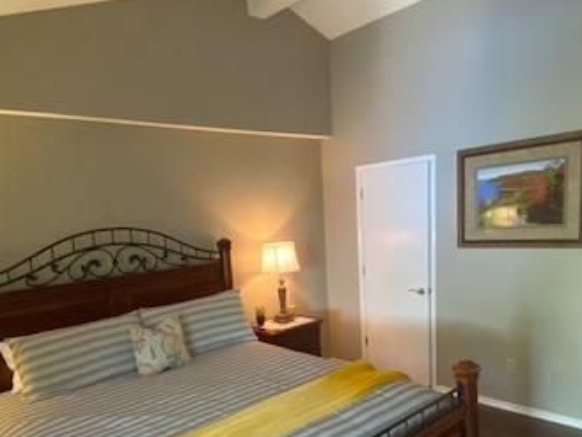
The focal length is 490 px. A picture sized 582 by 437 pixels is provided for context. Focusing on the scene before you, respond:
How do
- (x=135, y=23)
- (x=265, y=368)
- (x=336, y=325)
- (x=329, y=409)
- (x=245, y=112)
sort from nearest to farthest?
(x=329, y=409) → (x=265, y=368) → (x=135, y=23) → (x=245, y=112) → (x=336, y=325)

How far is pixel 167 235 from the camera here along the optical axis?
3670 millimetres

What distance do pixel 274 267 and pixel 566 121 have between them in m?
2.29

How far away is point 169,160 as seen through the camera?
374cm

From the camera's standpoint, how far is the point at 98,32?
320cm

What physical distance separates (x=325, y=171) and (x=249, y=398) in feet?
9.76

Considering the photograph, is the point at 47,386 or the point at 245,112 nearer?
the point at 47,386

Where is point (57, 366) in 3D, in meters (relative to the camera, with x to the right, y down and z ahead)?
(-1.31, 0.83, 2.56)

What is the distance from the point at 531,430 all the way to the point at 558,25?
2.69 metres

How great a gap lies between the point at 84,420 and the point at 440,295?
2937 millimetres

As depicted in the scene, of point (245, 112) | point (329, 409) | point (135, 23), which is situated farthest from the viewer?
point (245, 112)

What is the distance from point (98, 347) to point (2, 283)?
2.40ft

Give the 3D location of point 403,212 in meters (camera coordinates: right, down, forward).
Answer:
(0.94, -0.01, 4.28)

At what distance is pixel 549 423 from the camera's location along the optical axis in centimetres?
342

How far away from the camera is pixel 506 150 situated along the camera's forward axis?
3.68m

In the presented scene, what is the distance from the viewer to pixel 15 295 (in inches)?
111

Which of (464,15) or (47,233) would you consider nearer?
(47,233)

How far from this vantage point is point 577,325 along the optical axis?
335cm

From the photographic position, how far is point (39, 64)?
9.59 feet

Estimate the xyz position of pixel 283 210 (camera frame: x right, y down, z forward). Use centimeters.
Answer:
(-9, -3, 456)

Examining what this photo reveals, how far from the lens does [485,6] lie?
12.4 feet

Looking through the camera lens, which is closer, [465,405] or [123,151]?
[465,405]

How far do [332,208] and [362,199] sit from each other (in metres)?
0.39
